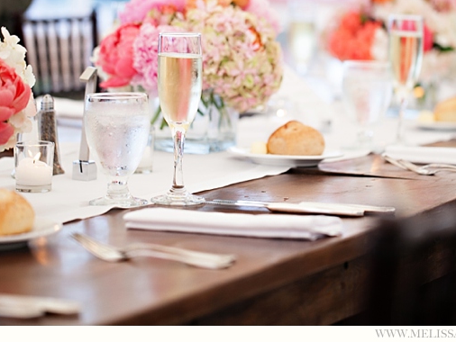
Measured point to point, the folded white napkin seen at (235, 224) and the champagne flute seen at (178, 103) are 0.24 metres apart.
Measured from the camera, the closer of the pink flower arrangement seen at (222, 41) and the folded white napkin seen at (235, 224) is the folded white napkin.
The dinner fork seen at (154, 253) sits 1.44 metres from the camera.
Along the camera's viewing axis, the champagne flute seen at (178, 103) is 1.71 metres out.
The depth of the dinner knife seen at (293, 206) is 1.64 metres.
Relative to the camera, the surface at (272, 57) sits at a depth of 2.15 metres.
A string stretched from the dinner knife seen at (293, 206) to the pink flower arrangement seen at (222, 41) would measure 0.50 metres.
